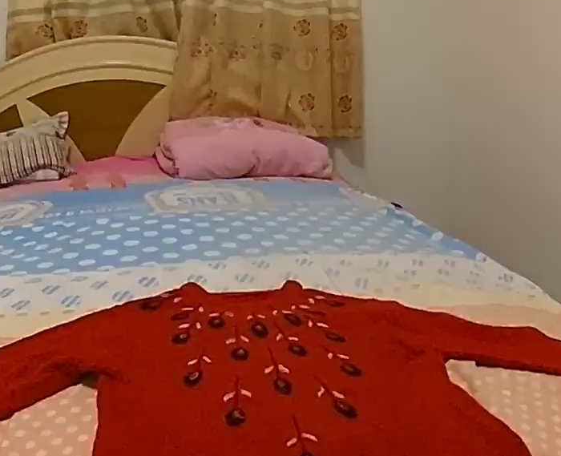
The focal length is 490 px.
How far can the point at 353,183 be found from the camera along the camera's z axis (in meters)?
2.361

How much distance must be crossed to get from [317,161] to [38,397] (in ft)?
4.654

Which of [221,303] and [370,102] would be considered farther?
[370,102]

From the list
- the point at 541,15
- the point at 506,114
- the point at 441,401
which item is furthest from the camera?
the point at 506,114

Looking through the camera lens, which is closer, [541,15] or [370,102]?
[541,15]

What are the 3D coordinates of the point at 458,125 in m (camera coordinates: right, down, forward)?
(0.882, -0.540, 2.318)

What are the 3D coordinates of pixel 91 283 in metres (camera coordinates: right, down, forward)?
(-0.285, 0.078, 0.705)

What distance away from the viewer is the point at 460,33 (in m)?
2.183

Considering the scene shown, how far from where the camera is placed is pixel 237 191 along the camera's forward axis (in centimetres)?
142.1

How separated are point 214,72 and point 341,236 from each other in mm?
1258

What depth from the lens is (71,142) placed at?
192.6 centimetres

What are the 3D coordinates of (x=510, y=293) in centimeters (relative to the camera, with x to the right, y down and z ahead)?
(40.6, 9.5, 79.7)

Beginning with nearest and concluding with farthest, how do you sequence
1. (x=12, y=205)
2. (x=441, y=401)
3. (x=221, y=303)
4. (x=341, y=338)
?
(x=441, y=401) → (x=341, y=338) → (x=221, y=303) → (x=12, y=205)

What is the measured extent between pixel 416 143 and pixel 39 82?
1.747 metres

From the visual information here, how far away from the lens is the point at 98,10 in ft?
6.102

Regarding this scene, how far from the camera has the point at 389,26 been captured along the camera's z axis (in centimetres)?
221.8

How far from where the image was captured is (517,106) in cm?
190.0

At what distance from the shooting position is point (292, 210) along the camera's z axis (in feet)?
4.008

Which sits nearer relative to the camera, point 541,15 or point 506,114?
point 541,15

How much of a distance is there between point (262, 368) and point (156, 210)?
78.1 centimetres

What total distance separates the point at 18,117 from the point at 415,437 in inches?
78.31

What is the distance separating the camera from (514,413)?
42.7 centimetres

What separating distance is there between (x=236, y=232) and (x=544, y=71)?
1519 millimetres
